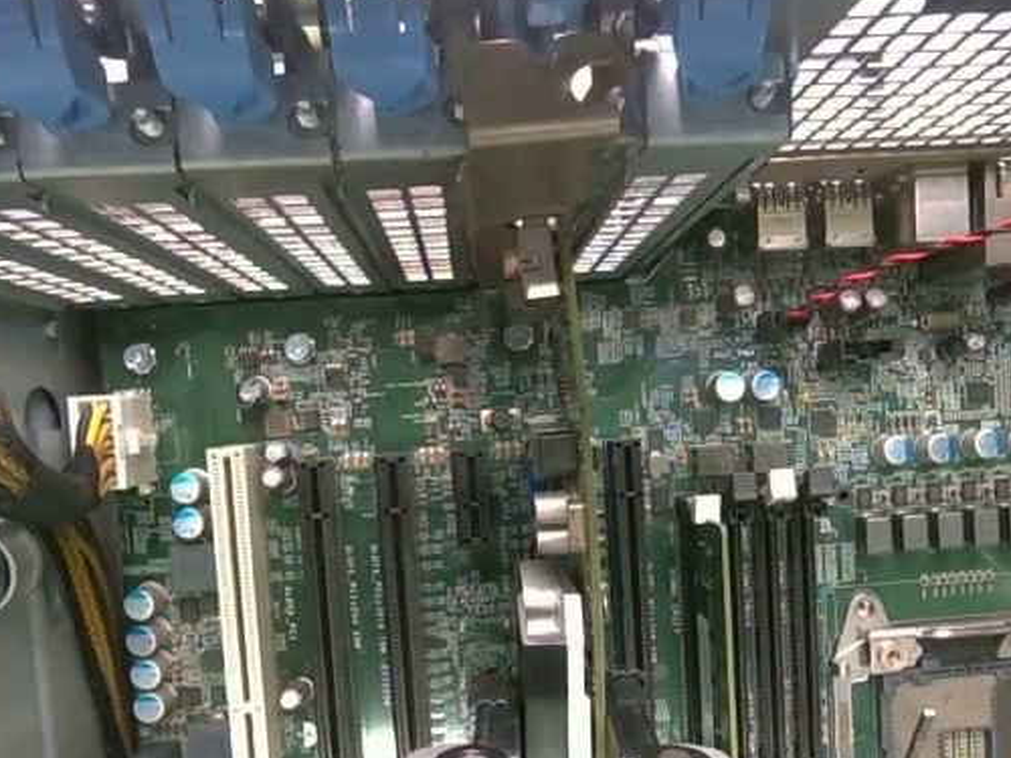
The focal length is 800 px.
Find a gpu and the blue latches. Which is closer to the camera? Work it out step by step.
Gpu: pixel (561, 746), depth: about 13.3 cm
Blue latches: pixel (205, 27), depth: about 8.9 cm
Compare the depths: 8.9 < 13.3
Answer: blue latches
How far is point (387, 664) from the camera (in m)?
0.216
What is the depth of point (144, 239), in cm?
13.9
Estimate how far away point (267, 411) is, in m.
0.211
